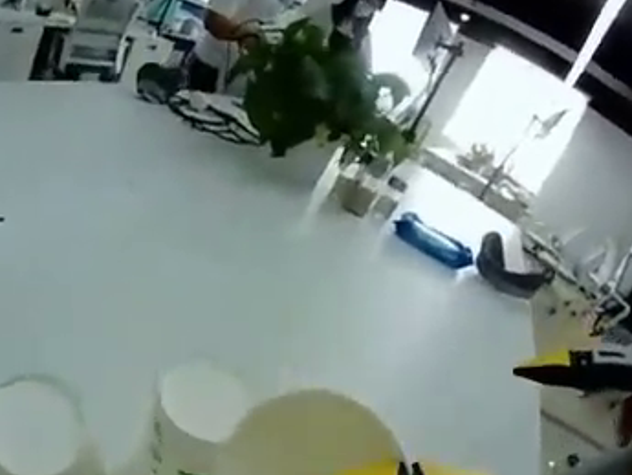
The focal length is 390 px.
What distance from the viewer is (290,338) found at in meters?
0.368

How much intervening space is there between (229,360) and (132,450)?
123 millimetres

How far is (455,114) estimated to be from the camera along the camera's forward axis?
5143 millimetres

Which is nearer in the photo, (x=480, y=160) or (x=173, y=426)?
(x=173, y=426)

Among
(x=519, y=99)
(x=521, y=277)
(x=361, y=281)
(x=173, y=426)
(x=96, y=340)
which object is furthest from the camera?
(x=519, y=99)

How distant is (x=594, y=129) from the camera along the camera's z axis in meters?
4.221

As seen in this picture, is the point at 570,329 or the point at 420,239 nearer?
the point at 420,239

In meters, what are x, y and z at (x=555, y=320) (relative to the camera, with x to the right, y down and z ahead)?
(2.276, 0.771, 3.135)

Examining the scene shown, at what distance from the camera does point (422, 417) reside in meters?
0.332

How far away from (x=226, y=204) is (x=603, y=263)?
14.366 ft

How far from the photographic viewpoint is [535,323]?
2.854m

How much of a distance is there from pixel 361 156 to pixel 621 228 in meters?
5.141

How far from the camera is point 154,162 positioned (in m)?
0.599

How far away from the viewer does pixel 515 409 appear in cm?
38.9

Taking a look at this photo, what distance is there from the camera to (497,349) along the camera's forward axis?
515mm

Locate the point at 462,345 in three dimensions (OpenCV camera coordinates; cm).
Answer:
(19.6, 14.6, 48.3)

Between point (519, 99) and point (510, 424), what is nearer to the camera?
point (510, 424)

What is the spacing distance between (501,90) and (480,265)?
200.65 inches

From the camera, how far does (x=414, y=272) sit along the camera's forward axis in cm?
64.0

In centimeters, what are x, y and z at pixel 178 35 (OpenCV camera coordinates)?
(-209.5, -284.4, 476.6)

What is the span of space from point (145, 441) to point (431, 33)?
7.191 ft

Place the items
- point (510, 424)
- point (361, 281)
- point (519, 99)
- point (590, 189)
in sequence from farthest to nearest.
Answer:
point (519, 99)
point (590, 189)
point (361, 281)
point (510, 424)

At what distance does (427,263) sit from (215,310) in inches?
18.40
